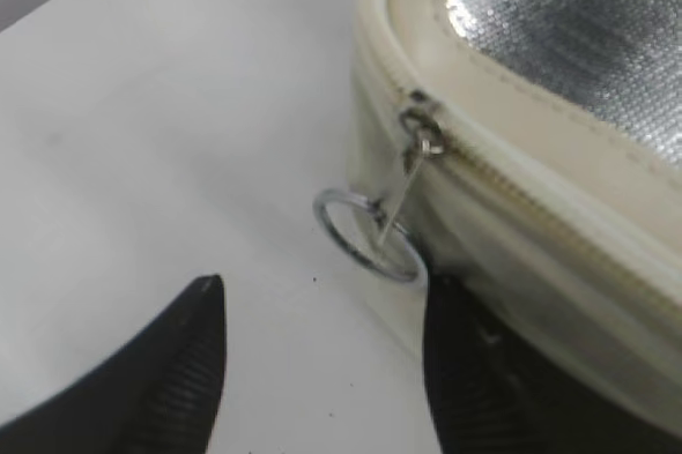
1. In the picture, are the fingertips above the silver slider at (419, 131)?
No
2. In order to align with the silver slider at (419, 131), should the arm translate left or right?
Right
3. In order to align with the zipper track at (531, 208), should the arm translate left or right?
Right
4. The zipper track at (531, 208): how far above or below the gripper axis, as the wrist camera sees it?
Up 1.5 in
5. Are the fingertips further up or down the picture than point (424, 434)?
Up
